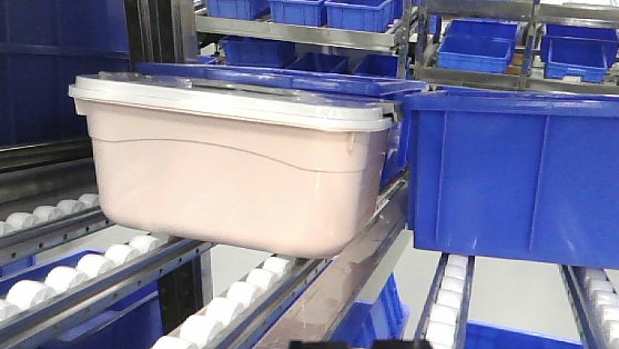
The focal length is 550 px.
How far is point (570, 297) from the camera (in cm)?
58.9
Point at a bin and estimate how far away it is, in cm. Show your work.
Location: (233, 165)
Endpoints: (91, 141), (379, 184)
Size in pixels = √((379 - 91)² + (184 - 141)²) = 291 px
True size ≈ 29.1 cm
Distance = focal length × true size / size in pixels = 550 × 29.1 / 291 = 55.0 cm
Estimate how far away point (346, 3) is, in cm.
249.4
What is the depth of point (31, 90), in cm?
79.3
